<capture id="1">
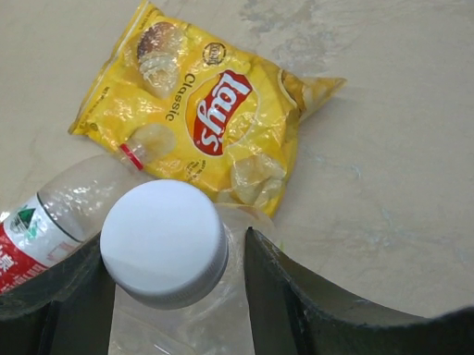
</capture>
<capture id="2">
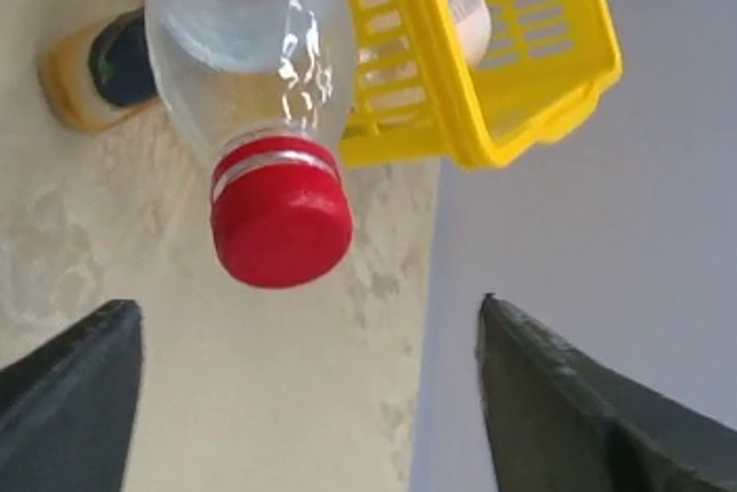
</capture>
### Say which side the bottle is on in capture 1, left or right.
left

